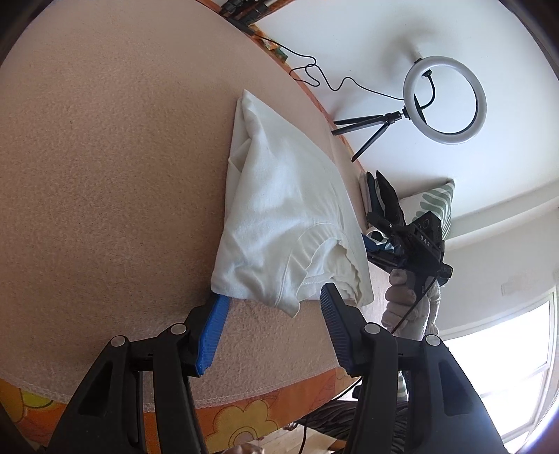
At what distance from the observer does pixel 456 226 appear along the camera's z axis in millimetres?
1070

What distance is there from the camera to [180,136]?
0.417ft

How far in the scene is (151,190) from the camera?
103 millimetres

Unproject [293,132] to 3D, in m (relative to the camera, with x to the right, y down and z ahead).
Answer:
(0.020, -0.111, 0.222)

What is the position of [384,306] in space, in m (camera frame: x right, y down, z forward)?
(0.274, 0.189, 0.466)

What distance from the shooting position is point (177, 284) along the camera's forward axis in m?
0.103

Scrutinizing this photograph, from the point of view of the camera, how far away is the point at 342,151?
1.666 ft

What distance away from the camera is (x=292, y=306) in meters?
0.122

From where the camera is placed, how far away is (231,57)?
21.1 cm

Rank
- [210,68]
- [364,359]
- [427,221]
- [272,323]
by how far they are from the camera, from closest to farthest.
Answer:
[364,359] < [272,323] < [210,68] < [427,221]

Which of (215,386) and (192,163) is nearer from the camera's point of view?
(215,386)

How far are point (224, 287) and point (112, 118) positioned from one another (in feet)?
0.397

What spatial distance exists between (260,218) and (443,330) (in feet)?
5.913

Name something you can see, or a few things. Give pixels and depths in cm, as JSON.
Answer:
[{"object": "white garment", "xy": [289, 217], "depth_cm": 14.5}]

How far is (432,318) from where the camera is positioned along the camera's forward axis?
26.5 cm

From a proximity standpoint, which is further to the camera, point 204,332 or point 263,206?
point 263,206

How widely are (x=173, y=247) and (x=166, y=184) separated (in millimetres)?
37

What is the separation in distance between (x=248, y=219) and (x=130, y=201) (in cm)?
6.6
